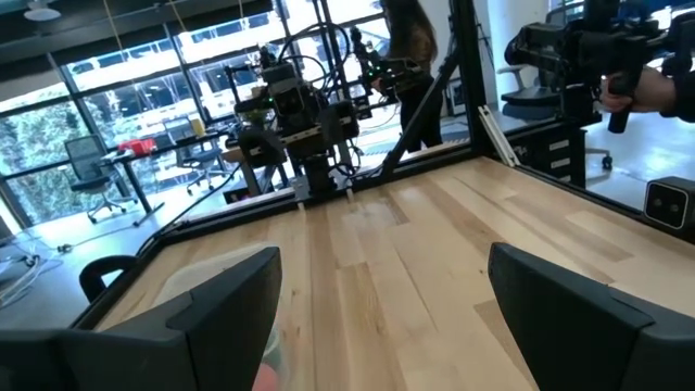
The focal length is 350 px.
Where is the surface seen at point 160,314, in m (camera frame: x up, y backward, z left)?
(-0.021, -0.064, 0.035)

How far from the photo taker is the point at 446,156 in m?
0.792

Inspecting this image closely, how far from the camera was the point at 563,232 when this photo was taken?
0.436 meters

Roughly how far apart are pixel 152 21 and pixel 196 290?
479.6 centimetres

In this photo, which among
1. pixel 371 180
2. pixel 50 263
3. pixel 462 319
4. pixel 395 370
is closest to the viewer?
pixel 395 370

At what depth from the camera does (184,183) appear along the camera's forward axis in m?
4.268

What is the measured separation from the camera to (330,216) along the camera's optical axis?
683mm

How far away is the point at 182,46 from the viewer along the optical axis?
394.7 centimetres

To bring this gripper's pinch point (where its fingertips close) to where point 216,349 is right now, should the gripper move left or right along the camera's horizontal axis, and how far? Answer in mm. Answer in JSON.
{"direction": "left", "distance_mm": 36}

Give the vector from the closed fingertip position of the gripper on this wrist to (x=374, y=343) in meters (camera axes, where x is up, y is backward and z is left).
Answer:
(-0.123, -0.236, -0.013)

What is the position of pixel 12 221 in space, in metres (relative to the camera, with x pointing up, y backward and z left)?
(-0.254, -4.075, 3.960)

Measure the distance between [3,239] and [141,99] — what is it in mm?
2198

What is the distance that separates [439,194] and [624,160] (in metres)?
2.778

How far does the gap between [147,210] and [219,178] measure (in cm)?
91.6

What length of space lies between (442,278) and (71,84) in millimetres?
4969

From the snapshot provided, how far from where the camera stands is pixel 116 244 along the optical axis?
11.192 ft

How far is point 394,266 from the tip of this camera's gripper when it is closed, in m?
0.363

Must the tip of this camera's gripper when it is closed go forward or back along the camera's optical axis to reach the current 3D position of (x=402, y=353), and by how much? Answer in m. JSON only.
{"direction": "forward", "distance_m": 0.215}

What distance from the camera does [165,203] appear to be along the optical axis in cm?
418.6

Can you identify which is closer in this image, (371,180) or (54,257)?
(371,180)

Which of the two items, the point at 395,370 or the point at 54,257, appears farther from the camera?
the point at 54,257

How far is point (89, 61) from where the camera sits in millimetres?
3880

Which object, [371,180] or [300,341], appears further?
[371,180]

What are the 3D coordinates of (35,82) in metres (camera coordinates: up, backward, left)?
(1.296, -3.849, 3.489)

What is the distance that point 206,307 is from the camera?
0.067m

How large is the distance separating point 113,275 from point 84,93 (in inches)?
173.29

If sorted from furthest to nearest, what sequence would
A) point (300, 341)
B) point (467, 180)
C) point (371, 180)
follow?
point (371, 180) → point (467, 180) → point (300, 341)
